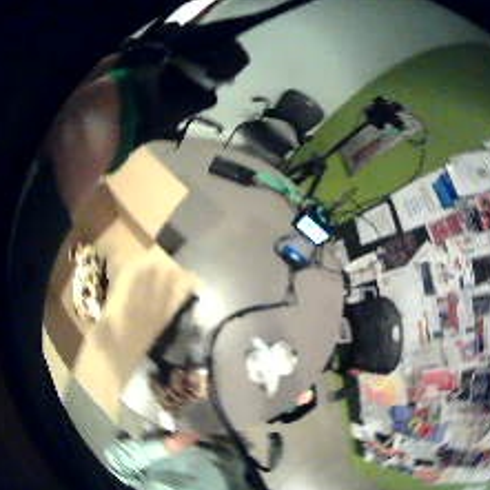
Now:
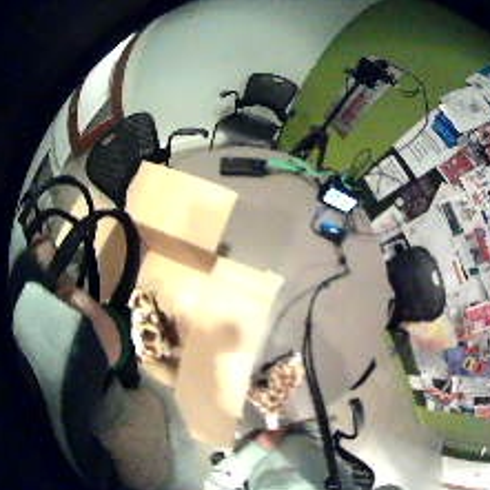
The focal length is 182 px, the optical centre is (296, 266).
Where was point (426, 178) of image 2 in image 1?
[412, 234]
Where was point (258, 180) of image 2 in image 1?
[240, 188]
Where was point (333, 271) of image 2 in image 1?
[280, 296]
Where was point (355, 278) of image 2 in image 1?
[302, 310]
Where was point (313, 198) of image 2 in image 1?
[288, 221]
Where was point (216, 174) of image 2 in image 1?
[205, 169]
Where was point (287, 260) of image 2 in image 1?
[237, 271]
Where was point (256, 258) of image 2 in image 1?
[206, 259]
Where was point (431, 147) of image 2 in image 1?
[425, 204]
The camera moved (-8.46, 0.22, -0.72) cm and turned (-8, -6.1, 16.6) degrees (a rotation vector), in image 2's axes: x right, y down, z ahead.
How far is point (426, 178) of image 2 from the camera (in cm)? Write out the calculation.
Match in image 1: (412, 234)
Lens distortion: too large to triangulate
Depth by eye ~ 81.5 cm
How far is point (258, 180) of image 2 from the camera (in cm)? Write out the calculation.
Match in image 1: (240, 188)
Lens distortion: too large to triangulate
Depth by eye ~ 54.7 cm
